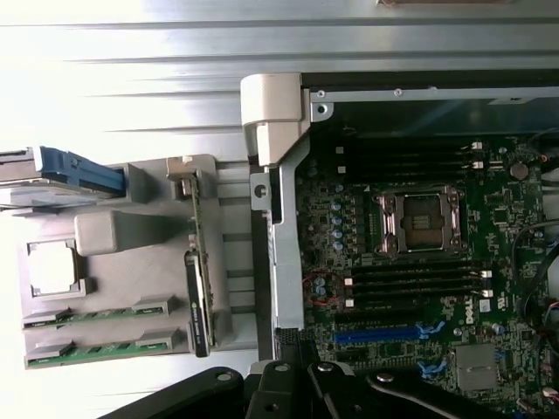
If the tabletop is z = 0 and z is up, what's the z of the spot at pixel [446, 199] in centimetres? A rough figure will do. Its height is 2 centimeters.
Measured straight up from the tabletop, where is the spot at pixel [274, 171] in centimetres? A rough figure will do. It's 15 centimeters up.
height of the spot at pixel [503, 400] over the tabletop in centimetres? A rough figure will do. It's 0 centimeters up.
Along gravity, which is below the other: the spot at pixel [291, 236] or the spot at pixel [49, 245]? It's the spot at pixel [49, 245].
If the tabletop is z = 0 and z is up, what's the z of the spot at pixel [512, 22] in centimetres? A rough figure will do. Its height is 0 centimeters.
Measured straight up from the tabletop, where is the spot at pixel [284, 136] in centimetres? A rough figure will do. Its height is 16 centimeters.
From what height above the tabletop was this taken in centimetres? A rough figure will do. The camera is at 37 centimeters.
